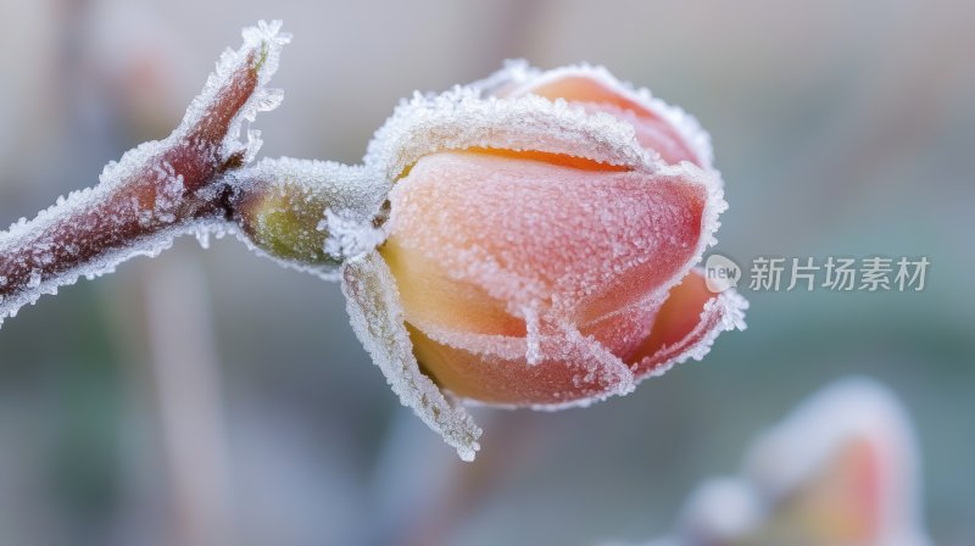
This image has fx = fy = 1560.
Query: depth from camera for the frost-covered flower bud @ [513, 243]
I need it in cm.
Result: The frost-covered flower bud @ [513, 243] is at a depth of 7.8 centimeters.
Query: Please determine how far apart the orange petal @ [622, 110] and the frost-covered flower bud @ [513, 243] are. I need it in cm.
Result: The straight-line distance between the orange petal @ [622, 110] and the frost-covered flower bud @ [513, 243] is 1.2 centimeters.
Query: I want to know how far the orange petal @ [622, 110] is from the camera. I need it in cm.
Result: In camera coordinates, the orange petal @ [622, 110] has a depth of 8.5 centimeters.
